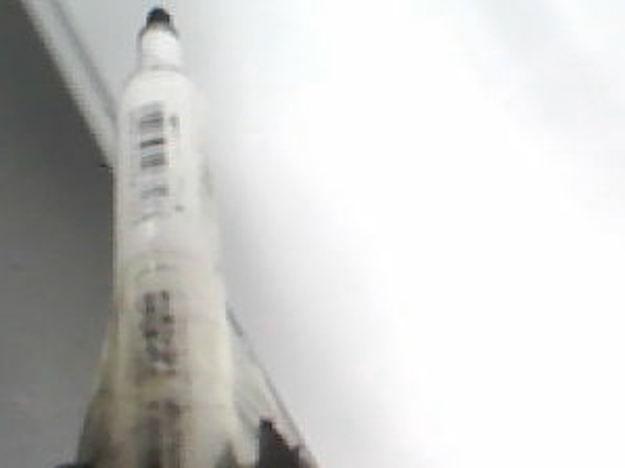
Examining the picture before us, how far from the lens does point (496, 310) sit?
32.7 cm

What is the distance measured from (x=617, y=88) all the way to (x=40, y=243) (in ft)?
2.64

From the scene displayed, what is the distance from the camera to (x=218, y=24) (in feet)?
1.21

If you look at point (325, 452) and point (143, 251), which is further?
point (325, 452)

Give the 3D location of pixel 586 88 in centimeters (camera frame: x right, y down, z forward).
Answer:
(7.8, -4.2, 31.7)

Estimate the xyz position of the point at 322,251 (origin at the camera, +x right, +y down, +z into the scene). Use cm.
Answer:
(0.3, 0.6, 35.6)

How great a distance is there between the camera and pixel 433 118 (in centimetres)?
33.4

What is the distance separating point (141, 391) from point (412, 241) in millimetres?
225

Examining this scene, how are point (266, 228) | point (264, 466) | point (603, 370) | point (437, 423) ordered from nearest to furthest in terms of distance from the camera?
1. point (264, 466)
2. point (603, 370)
3. point (437, 423)
4. point (266, 228)

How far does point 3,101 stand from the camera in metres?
1.06

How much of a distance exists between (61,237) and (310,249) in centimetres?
72.5

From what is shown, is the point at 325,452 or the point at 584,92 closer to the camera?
the point at 584,92

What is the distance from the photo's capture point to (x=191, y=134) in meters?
0.14

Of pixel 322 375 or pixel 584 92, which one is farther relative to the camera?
pixel 322 375

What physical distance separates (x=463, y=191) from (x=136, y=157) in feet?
0.66

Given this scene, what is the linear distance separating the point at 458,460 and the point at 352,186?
3.73 inches

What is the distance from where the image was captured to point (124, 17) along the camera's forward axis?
0.39 metres

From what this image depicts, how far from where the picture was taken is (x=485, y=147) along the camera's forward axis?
0.33 metres

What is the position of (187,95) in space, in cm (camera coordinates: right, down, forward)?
(-1.8, -2.0, 14.9)

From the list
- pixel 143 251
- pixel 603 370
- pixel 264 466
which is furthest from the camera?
pixel 603 370

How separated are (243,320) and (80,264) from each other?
27.07 inches

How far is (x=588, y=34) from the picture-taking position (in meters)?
0.32

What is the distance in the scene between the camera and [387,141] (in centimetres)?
34.1
